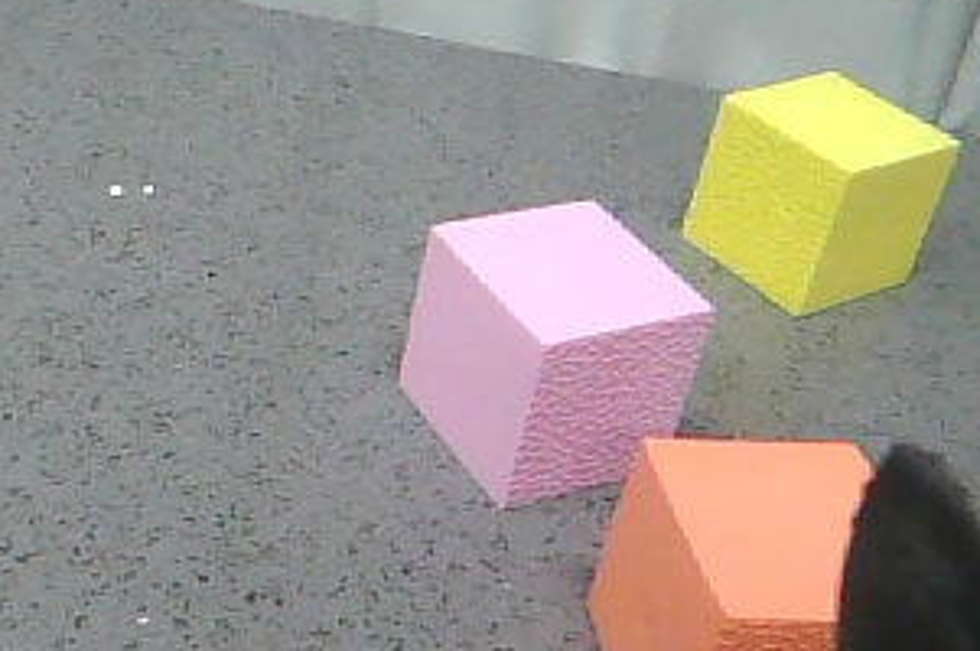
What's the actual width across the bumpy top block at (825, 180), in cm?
~8.4 centimeters
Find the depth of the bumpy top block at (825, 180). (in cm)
~53.7 centimeters
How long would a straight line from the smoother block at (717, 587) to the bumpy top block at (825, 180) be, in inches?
~8.9 inches
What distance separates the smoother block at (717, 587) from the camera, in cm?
~35.0 centimeters
